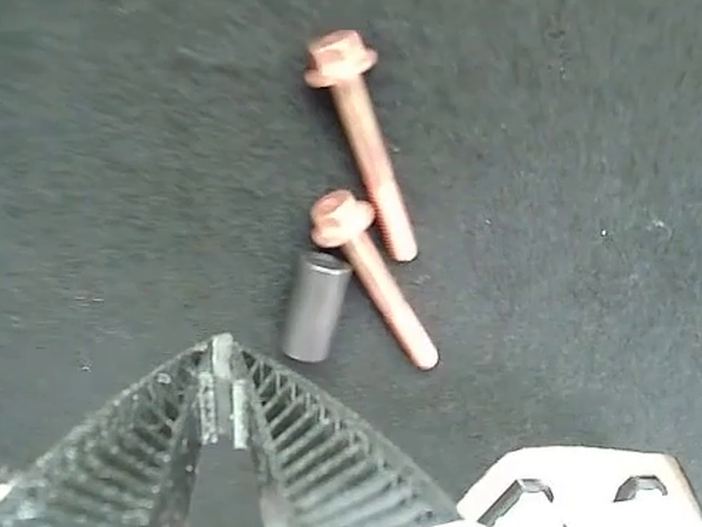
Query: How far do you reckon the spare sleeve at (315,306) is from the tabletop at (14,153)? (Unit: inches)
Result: 4.0 in
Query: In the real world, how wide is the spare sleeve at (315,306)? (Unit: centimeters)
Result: 1.8 cm
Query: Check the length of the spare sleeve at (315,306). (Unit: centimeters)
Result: 3.8 cm
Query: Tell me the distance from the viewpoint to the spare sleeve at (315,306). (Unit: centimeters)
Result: 21.1 cm
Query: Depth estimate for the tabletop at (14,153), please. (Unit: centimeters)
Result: 19.0 cm
